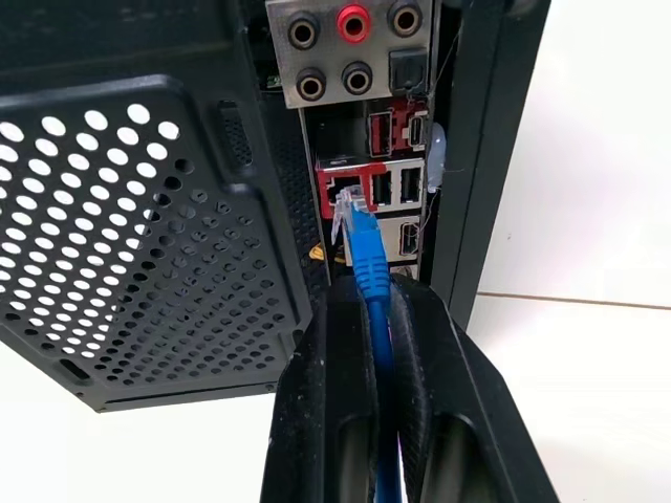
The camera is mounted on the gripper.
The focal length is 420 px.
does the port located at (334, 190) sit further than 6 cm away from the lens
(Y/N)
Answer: Y.
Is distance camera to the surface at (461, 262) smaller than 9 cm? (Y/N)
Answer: N.
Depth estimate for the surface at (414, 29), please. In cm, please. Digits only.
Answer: 9.1
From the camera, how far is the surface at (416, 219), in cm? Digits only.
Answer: 13.5
